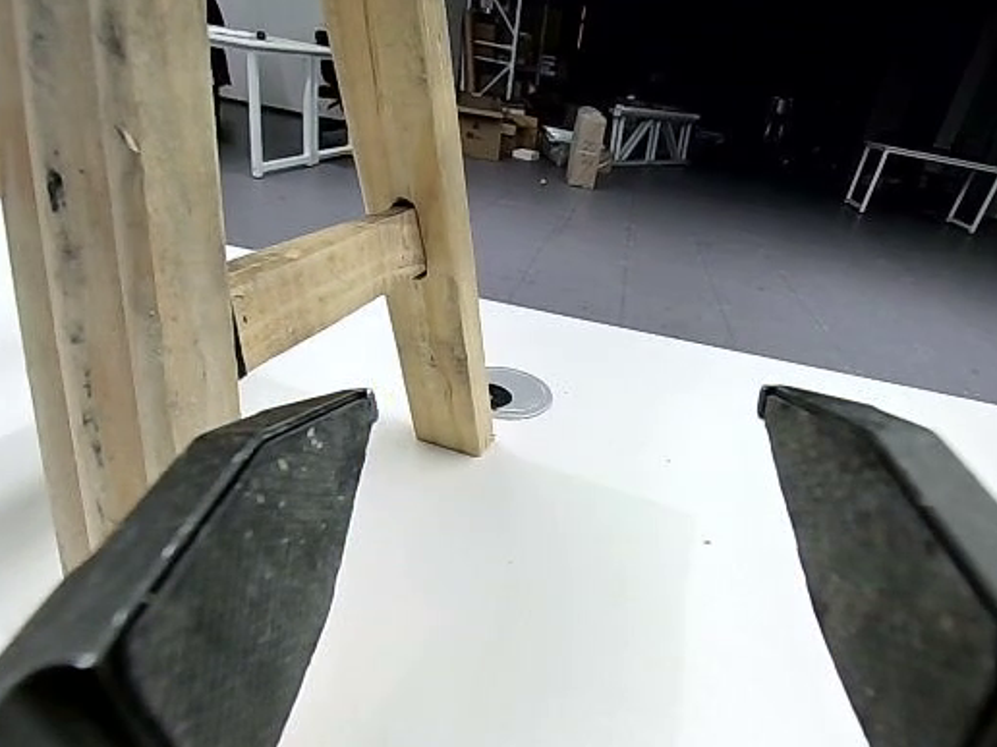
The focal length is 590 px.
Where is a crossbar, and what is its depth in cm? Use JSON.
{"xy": [329, 278], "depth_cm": 18.8}
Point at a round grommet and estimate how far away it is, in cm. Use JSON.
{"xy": [516, 388], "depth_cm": 34.2}
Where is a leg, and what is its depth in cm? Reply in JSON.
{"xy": [95, 197], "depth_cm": 11.6}
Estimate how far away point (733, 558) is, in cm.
24.9
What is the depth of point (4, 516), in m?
0.207
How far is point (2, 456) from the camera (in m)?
0.232
